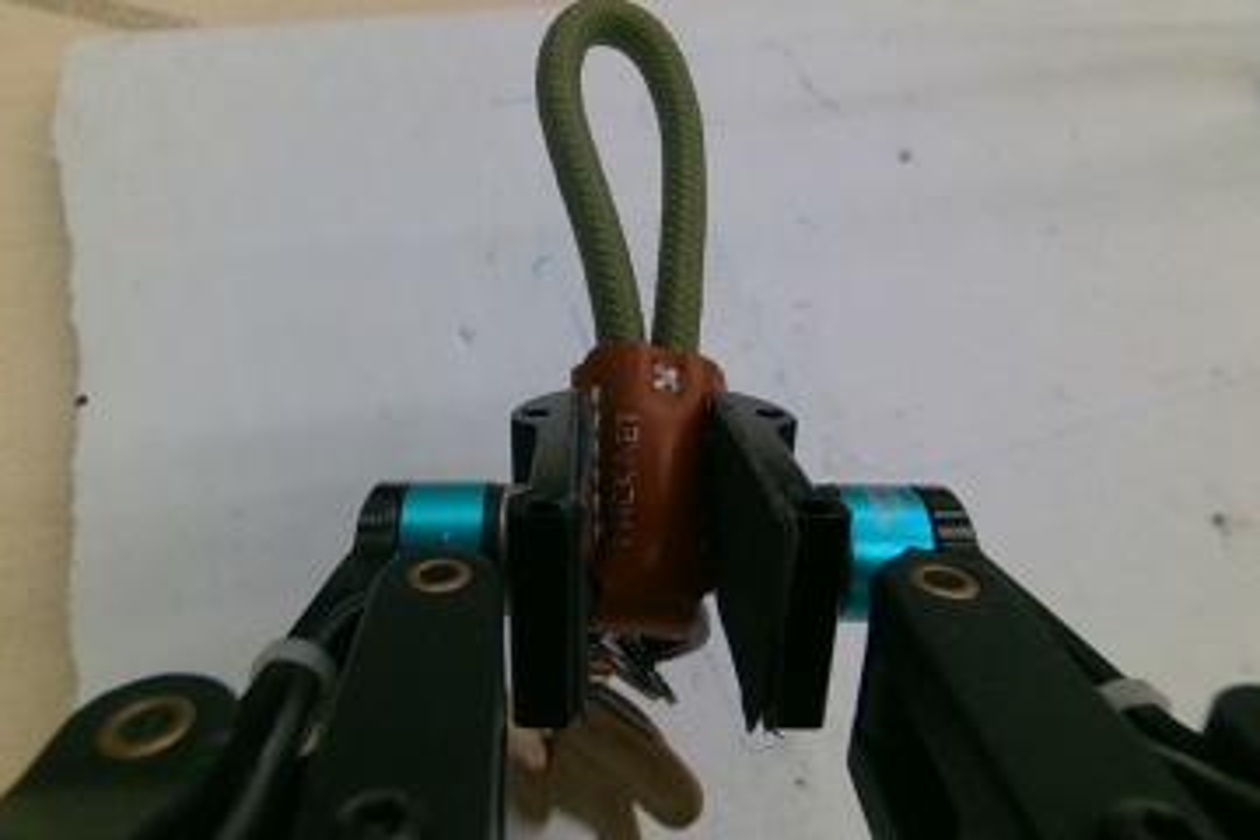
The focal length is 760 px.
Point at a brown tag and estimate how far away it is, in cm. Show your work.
Position in the image: (649, 383)
Opposite edges: (631, 632), (651, 349)
Size in pixels = sqrt((651 - 631)**2 + (632 - 349)**2) = 284 px
Physical size ~ 4.1 cm
Distance = focal length * physical size / size in pixels = 760 * 4.1 / 284 = 11.0 cm
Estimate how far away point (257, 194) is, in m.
0.226
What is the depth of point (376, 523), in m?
0.083
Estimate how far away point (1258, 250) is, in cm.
28.9
